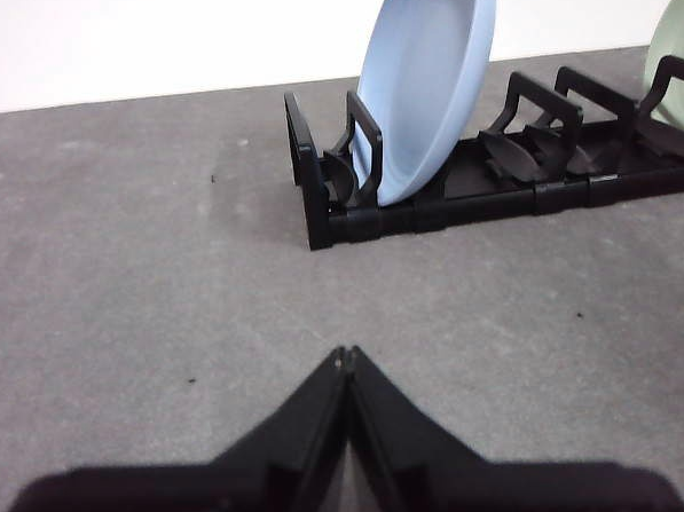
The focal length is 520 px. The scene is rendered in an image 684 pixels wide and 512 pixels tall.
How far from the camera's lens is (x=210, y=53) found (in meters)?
0.683

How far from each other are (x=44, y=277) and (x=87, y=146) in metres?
0.249

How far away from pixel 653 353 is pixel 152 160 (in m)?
0.453

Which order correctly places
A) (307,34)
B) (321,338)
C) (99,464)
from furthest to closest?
(307,34), (321,338), (99,464)

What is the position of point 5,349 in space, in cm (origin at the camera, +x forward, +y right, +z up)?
(30.4, -19.5, -5.5)

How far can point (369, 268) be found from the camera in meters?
0.350

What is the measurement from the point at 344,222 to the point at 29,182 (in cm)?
31.9

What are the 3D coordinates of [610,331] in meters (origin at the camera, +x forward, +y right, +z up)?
(0.288, 0.148, -0.042)

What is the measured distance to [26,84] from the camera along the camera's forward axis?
0.666 m

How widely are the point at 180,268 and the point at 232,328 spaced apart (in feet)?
0.258

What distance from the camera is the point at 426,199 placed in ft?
1.240

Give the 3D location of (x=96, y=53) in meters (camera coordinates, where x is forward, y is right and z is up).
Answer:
(0.660, -0.307, 0.255)

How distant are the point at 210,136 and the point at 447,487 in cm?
55.5

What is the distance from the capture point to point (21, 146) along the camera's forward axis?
1.872ft

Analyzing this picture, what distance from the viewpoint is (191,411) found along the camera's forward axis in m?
0.260

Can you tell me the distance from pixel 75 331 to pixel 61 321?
16mm

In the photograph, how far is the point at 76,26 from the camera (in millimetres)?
641

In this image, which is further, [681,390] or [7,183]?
[7,183]

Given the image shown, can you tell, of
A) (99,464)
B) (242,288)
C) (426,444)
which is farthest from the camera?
(242,288)

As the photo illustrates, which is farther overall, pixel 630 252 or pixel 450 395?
pixel 630 252

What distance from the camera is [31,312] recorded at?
332 mm

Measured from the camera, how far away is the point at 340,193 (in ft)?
1.342

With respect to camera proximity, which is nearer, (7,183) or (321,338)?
(321,338)
